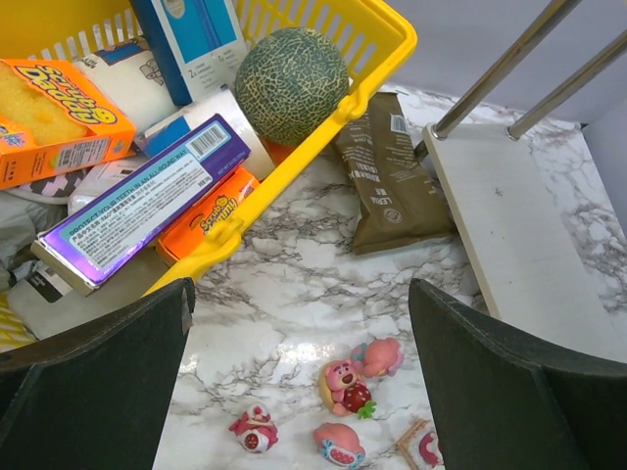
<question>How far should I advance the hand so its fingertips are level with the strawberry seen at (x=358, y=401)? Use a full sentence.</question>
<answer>Depth-wise, along the approach, the strawberry seen at (x=358, y=401) lies in front of the fingers by 4.9 cm.</answer>
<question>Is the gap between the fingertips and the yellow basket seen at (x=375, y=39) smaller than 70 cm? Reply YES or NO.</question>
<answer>YES</answer>
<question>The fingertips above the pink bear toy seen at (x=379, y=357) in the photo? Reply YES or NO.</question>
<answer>YES.</answer>
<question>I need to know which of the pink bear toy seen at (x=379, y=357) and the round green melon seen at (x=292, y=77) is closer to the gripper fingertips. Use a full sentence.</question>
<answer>Between the pink bear toy seen at (x=379, y=357) and the round green melon seen at (x=292, y=77), the end effector is closest to the round green melon.</answer>
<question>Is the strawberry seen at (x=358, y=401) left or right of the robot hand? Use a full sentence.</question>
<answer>Relative to the end effector, the strawberry seen at (x=358, y=401) falls on the right.</answer>
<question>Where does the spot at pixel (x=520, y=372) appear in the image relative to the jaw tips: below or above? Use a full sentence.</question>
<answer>The spot at pixel (x=520, y=372) appears below the jaw tips in the image.</answer>
